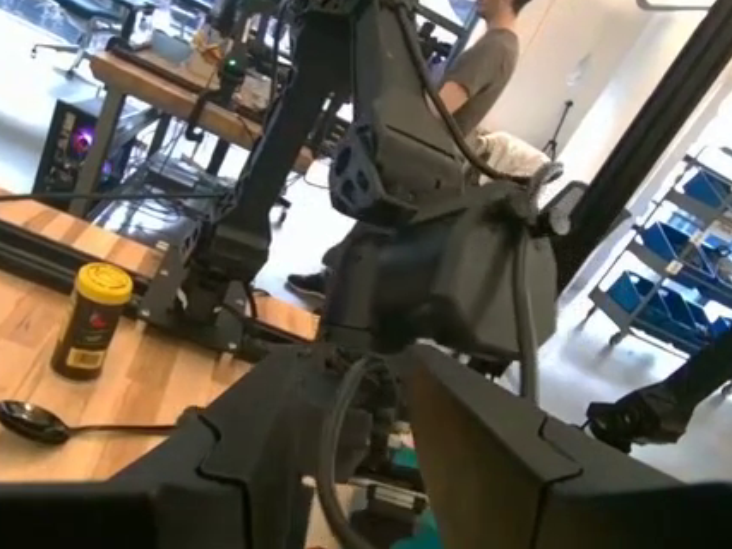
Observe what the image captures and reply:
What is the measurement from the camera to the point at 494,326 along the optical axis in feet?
0.80

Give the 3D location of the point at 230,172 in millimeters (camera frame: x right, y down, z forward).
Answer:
(-737, -553, 2954)

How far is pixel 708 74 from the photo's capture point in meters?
0.58

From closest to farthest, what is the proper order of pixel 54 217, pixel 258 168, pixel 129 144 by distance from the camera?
pixel 258 168
pixel 54 217
pixel 129 144

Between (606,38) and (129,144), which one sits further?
(606,38)

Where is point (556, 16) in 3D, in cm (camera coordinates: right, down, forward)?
(137.1, -187.6, 416.6)

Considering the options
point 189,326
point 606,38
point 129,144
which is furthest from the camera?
point 606,38

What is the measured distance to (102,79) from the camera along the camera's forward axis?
1.63m

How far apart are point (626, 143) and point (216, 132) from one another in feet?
4.39

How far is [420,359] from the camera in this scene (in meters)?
0.10

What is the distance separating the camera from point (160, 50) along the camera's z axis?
6.616 feet

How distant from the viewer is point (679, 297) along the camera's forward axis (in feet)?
15.55

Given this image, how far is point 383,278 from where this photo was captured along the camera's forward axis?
11.12 inches

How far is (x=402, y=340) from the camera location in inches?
11.12

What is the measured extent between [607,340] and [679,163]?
1.51m

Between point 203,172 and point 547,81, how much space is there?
2829mm

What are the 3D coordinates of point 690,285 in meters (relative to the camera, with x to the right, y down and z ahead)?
(2.574, 0.090, 4.687)

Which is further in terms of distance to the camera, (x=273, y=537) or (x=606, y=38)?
(x=606, y=38)

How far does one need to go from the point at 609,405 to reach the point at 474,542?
0.82 meters

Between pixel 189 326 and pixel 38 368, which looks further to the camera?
pixel 189 326

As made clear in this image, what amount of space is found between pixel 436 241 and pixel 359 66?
7.35 inches

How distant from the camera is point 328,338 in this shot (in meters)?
0.30

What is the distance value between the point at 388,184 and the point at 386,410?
12.0 centimetres
